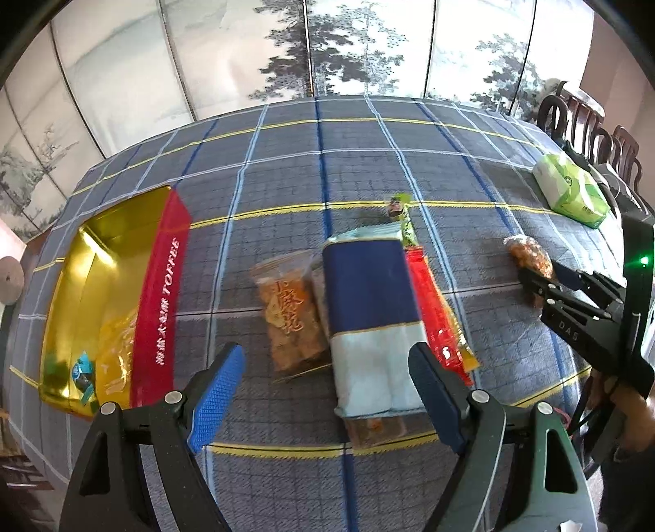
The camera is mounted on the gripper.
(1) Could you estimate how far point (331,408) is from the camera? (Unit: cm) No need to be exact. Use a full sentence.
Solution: Looking through the camera, point (331,408) is about 16 cm away.
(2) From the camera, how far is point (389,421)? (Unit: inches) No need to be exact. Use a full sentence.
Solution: The z-distance from the camera to point (389,421) is 5 in.
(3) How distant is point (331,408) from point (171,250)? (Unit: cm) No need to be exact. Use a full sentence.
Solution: The distance from point (171,250) to point (331,408) is 19 cm.
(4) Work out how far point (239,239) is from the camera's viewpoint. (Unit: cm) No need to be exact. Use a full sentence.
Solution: The distance between the lens and point (239,239) is 24 cm.
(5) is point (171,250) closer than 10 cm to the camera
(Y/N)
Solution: N
